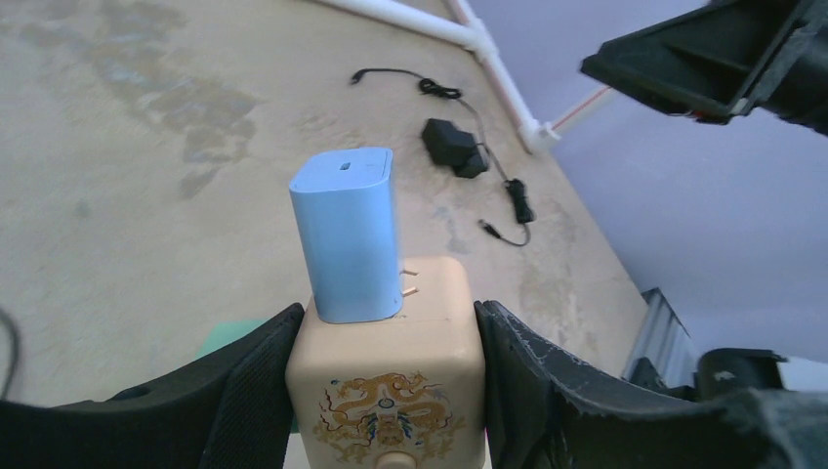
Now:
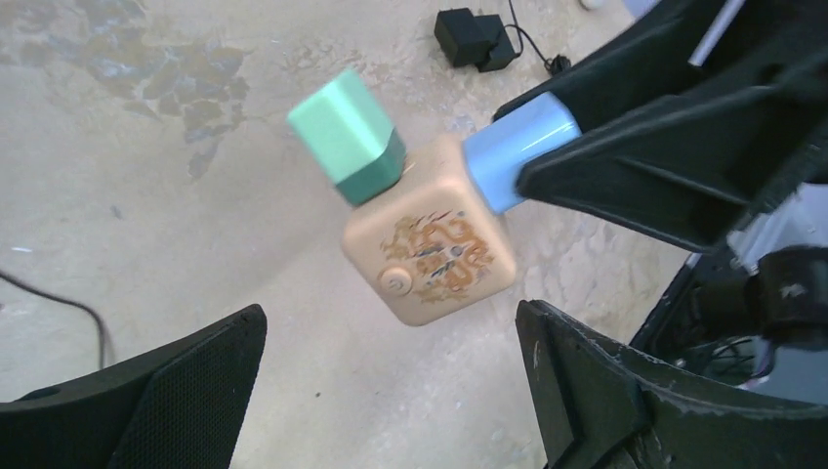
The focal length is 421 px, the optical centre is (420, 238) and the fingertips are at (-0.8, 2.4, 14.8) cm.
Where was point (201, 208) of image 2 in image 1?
[184, 229]
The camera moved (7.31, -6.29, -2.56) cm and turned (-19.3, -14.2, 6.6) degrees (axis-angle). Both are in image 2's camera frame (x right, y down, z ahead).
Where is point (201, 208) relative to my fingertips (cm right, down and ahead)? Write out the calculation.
In image 1: (184, 229)
Lens distortion: small
Without the rotation = (184, 229) rotated by (19.3, 14.2, -6.6) degrees = (291, 110)
Disparity in y = 110 − 208 = -98 px
Pixels from centre = 110 − 238 = -128 px
Depth = (focal length × move down − pixels from centre × move ahead) ÷ disparity = (421 × (-6.29) − (-128) × (-2.56)) ÷ (-98) = (-2648.09 − 327.68) ÷ (-98) = -2975.77 ÷ (-98) = 30.4 cm
Right of the camera ≈ -16.0 cm
Down from the camera ≈ -2.1 cm
From the fingertips = (right, down, depth) − fingertips = (-16.0, -2.1, 30.4) − (-0.8, 2.4, 14.8) = (-15.2, -4.5, 15.6) cm
Would closing now pinch that exact spot? no
